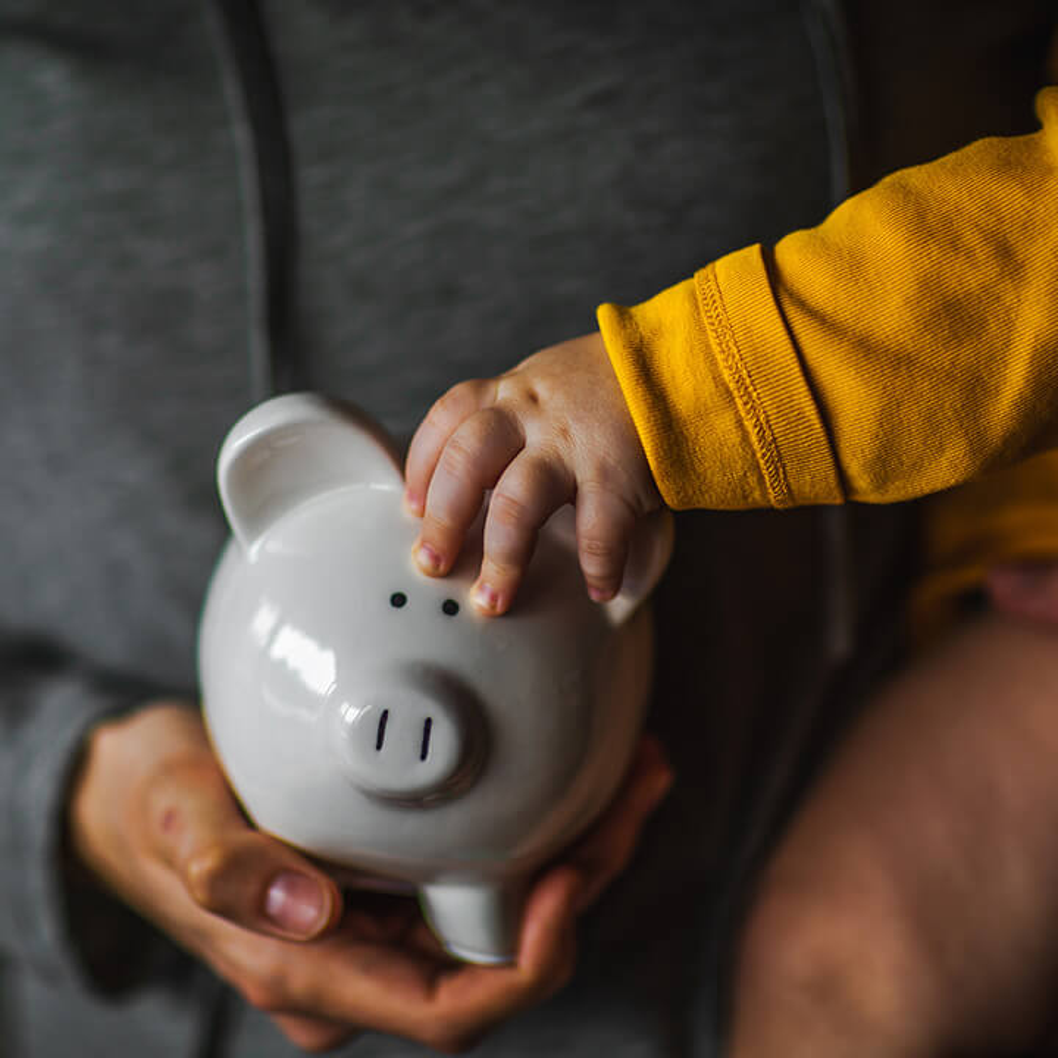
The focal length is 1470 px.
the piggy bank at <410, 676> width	13.2 centimetres
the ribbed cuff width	6.1 centimetres
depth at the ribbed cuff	37.4 centimetres
